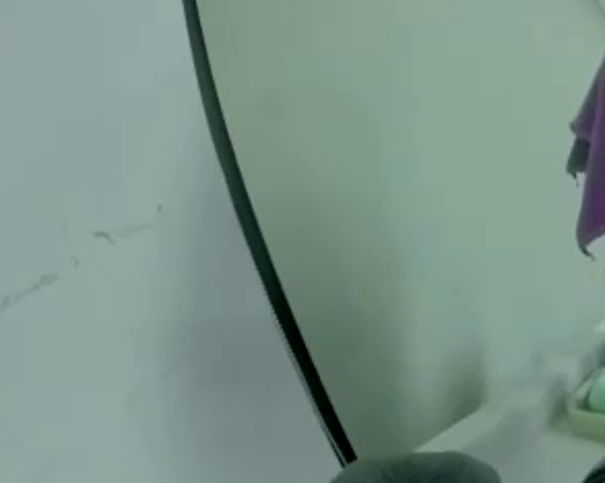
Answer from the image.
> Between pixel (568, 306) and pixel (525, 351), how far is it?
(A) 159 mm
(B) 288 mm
A
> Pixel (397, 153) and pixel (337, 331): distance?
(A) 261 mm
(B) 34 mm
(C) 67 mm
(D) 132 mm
A
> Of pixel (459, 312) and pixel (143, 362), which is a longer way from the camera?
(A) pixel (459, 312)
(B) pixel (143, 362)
A
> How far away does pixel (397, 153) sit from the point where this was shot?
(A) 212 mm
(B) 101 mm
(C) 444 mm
C
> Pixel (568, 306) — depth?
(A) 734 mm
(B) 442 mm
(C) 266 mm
B
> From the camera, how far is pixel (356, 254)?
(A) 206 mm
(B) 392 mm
B
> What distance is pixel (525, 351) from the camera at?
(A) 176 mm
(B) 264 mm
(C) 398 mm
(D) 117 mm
C
